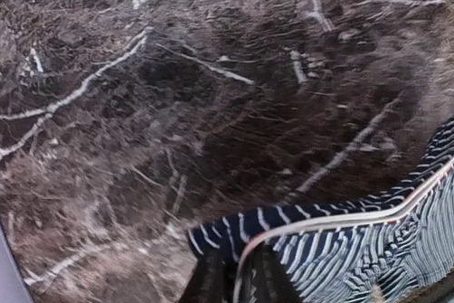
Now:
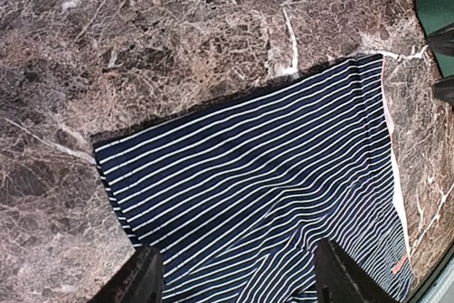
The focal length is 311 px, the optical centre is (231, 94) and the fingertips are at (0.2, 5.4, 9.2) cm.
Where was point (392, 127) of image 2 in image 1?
[414, 53]
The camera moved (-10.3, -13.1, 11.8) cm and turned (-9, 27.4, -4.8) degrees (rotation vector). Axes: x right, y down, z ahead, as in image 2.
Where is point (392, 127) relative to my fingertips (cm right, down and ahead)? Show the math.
Match in image 1: (414, 53)
Lens distortion: too large to triangulate
Depth ≈ 28.1 cm
Right of the camera ≈ 16.0 cm
Down from the camera ≈ 3.2 cm
From the fingertips = (right, down, depth) - fingertips = (16.0, 3.2, 28.1) - (0.2, 5.4, 9.2) = (15.8, -2.2, 18.9) cm
Would closing now pinch that exact spot? no
